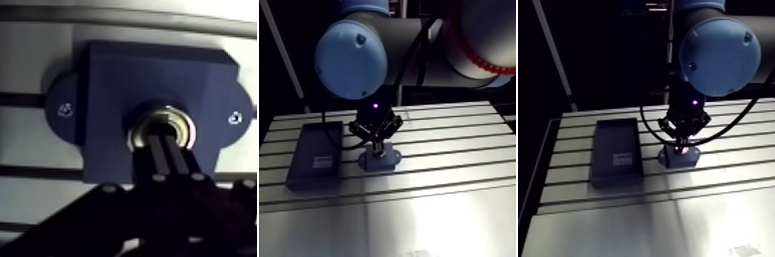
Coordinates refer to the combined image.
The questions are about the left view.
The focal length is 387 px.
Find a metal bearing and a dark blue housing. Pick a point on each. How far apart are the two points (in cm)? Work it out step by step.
Metal bearing: pixel (159, 110), depth ≈ 18.5 cm
Dark blue housing: pixel (106, 107), depth ≈ 18.9 cm
Gap across the image ≈ 2.5 cm
Depth gap = 18.9 - 18.5 = 0.4 cm
Distance = sqrt(gap across the image^2 + depth gap^2) = sqrt(2.5^2 + 0.4^2) = 2.5 cm
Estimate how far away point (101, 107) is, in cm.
18.9
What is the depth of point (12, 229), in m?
0.264
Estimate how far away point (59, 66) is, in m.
0.206
